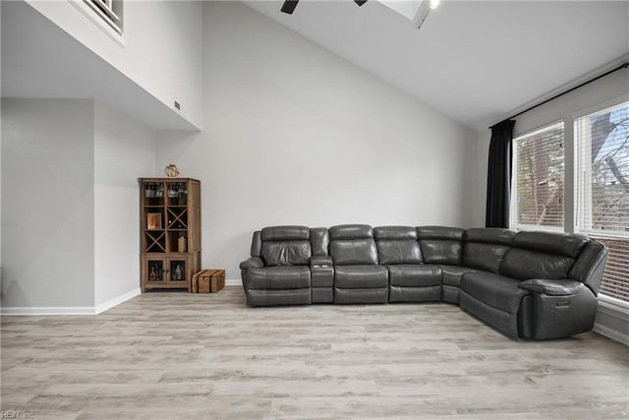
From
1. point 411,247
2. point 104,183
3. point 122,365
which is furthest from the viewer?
point 411,247

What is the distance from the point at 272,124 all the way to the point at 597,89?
13.7ft

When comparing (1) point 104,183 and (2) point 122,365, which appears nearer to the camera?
(2) point 122,365

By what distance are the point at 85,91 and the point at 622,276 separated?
6052 mm

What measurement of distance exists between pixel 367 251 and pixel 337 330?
1.62 metres

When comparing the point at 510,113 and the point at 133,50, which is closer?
the point at 133,50

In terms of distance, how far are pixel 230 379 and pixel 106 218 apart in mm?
2822

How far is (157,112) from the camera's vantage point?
3.81 metres

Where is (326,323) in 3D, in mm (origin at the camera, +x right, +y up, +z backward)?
(139, -1282, -3146)

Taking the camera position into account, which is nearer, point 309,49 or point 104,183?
point 104,183

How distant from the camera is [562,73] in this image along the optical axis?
3.10 metres

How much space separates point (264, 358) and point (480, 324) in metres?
2.40

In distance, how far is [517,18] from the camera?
2.75m

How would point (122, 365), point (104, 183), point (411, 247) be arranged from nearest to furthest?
point (122, 365) → point (104, 183) → point (411, 247)

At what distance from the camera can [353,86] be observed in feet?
15.9

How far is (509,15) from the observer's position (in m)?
2.75

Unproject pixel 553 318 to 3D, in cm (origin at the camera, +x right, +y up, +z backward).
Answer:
(226, -102, -262)

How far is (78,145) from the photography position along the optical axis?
3404mm

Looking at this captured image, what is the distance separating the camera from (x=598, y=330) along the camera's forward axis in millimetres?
2908

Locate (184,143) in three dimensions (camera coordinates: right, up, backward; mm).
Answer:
(-2220, 1139, -4730)

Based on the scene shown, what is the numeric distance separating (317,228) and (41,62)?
3.63 metres

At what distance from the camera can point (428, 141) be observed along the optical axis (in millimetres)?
4930

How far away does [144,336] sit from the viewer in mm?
2803
